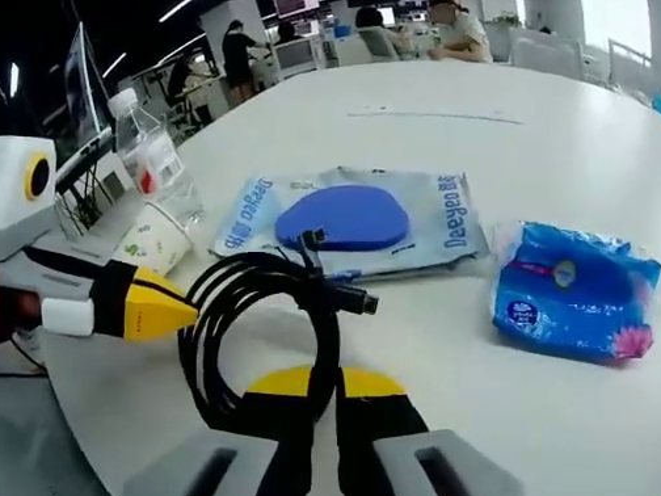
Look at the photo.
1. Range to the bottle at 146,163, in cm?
Around 22.1cm
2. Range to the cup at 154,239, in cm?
Around 20.5cm
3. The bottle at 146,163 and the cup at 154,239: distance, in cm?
Around 8.4cm
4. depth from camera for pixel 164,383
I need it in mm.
Around 157mm
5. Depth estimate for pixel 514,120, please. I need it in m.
Around 0.324m
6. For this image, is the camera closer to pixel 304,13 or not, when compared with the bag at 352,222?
No
